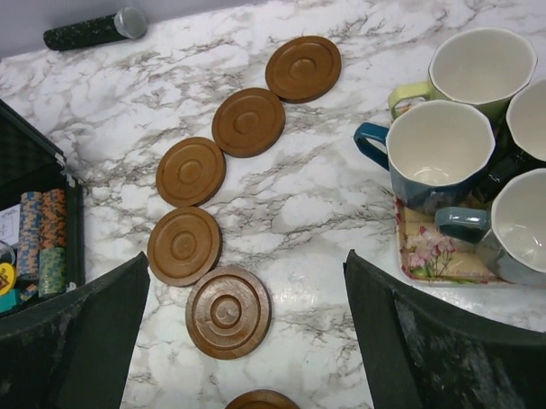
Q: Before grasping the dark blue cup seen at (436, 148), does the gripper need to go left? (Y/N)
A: N.
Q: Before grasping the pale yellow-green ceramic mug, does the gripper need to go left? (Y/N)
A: N.
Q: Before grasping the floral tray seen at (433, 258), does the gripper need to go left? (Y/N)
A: N.
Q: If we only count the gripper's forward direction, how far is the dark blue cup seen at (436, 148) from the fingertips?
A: 17.2 cm.
